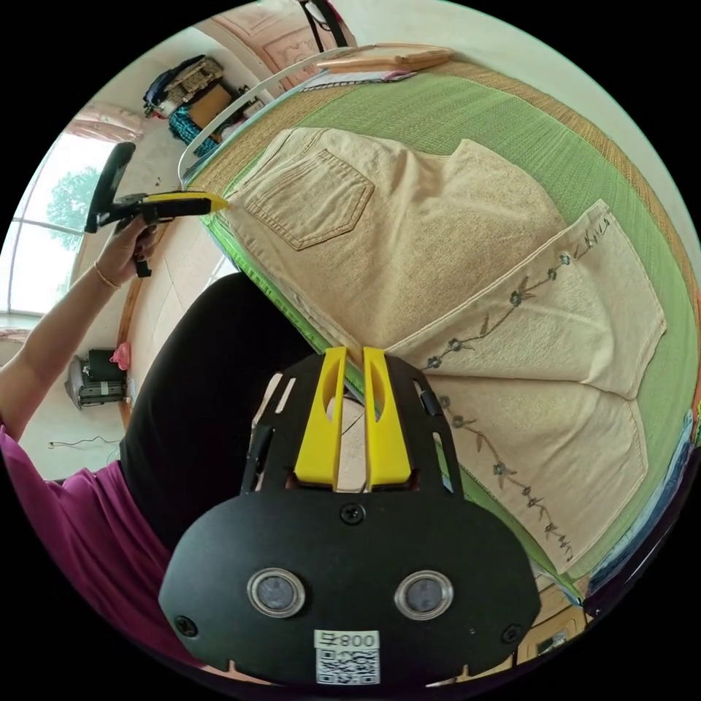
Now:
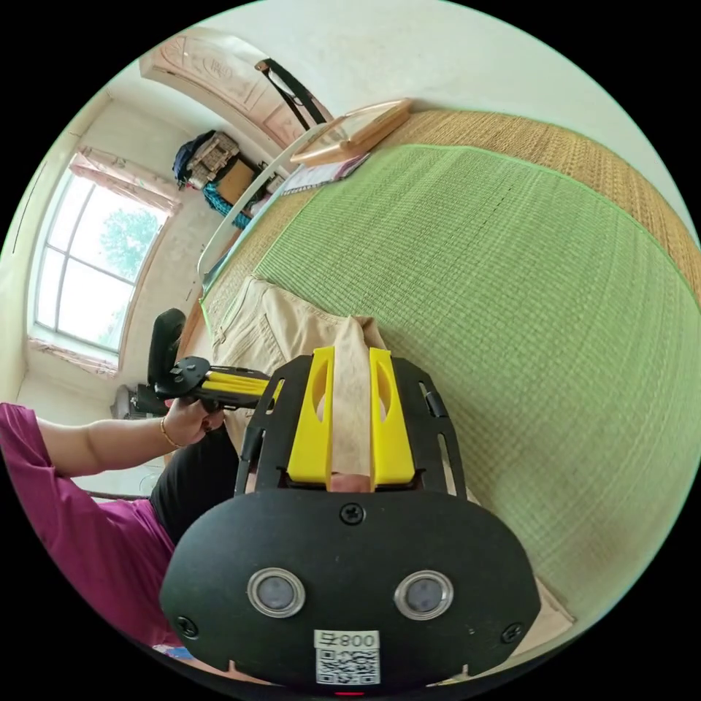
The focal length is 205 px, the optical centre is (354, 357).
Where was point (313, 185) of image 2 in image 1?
[351, 82]
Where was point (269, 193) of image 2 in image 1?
[246, 115]
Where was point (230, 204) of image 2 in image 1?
[200, 128]
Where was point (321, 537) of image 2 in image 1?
on the gripper
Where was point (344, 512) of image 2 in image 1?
on the gripper
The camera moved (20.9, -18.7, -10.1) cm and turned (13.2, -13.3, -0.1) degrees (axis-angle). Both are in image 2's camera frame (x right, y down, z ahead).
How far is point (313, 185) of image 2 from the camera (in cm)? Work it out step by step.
In image 1: (351, 82)
Lens distortion: too large to triangulate
Depth by eye ≈ 54.3 cm
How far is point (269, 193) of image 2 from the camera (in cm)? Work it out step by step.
In image 1: (246, 115)
Lens distortion: too large to triangulate
Depth by eye ≈ 169.0 cm
